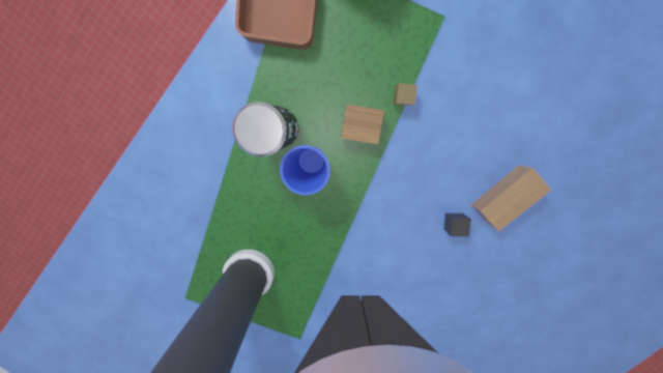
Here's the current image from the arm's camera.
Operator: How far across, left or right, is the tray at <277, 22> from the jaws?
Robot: Left 9.3 centimetres.
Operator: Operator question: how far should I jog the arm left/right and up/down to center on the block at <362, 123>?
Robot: Right 3.5 centimetres and up 7.2 centimetres.
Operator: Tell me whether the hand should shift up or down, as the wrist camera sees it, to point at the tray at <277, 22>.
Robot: Up.
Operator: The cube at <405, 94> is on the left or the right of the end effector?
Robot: Right.
